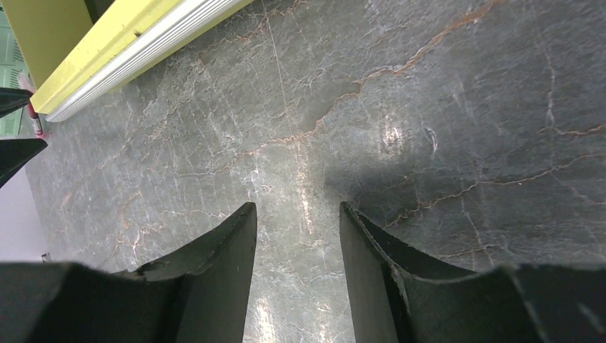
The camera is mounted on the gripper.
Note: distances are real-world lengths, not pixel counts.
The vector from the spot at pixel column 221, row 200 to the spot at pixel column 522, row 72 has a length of 18.3 cm.
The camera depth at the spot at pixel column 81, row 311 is 3.5 cm.
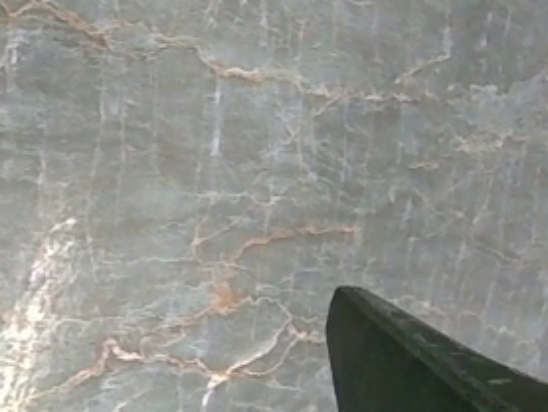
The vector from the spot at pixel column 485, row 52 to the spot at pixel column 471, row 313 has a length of 11.2 cm.
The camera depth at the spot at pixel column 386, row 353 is 12.8 cm.
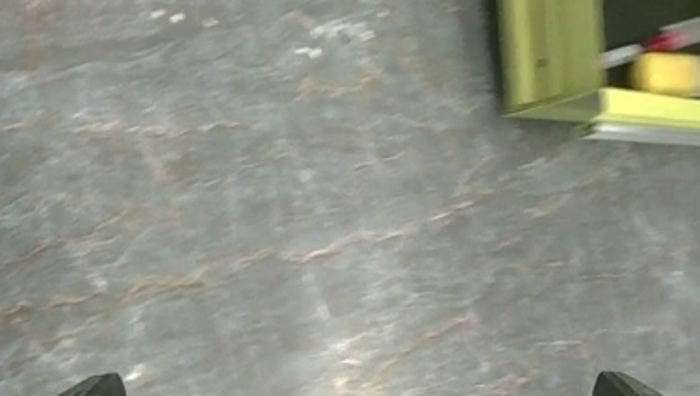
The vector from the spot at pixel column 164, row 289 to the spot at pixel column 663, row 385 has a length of 30.2 cm.
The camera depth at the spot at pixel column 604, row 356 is 41.8 cm.
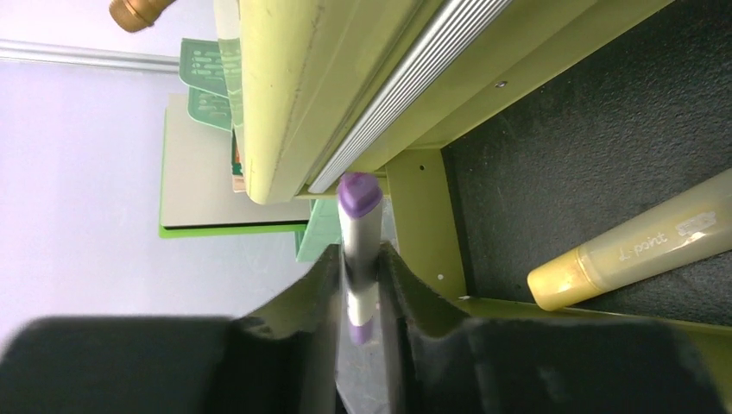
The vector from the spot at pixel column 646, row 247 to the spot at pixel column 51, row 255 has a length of 94.7 cm.
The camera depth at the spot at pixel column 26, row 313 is 71.6 cm.
